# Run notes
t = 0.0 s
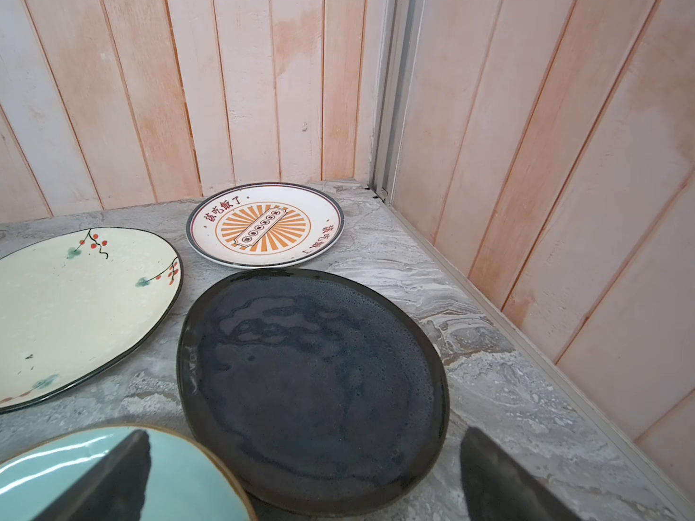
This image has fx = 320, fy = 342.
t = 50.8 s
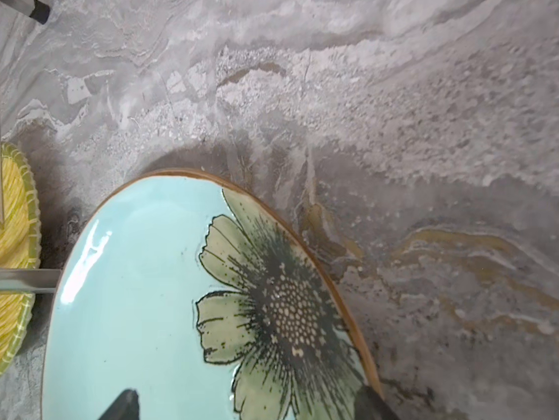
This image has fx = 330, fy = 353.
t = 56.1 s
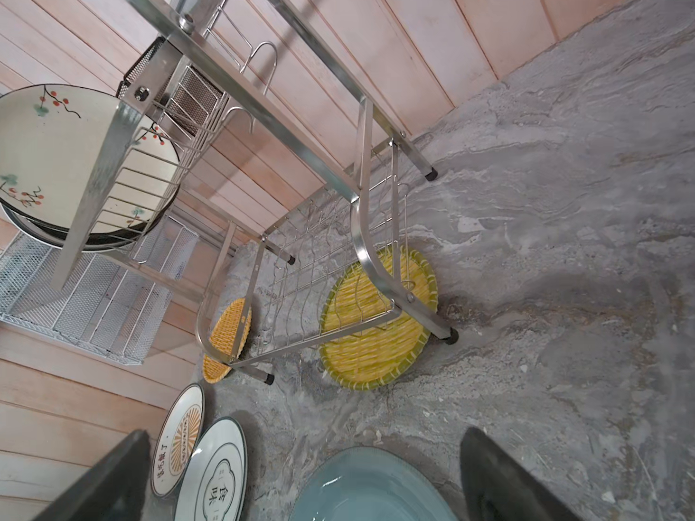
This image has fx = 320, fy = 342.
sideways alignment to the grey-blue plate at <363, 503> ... Right 60 millimetres.
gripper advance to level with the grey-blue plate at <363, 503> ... 114 millimetres.
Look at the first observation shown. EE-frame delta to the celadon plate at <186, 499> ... Left 57 millimetres, then down 82 millimetres, then forward 32 millimetres.
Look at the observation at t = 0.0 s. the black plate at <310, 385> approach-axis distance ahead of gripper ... 100 millimetres.
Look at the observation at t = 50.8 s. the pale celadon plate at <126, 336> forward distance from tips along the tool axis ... 75 millimetres.
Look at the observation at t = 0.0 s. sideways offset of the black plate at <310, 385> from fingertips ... Right 7 millimetres.
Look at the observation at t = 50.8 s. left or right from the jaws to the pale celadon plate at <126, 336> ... Left.
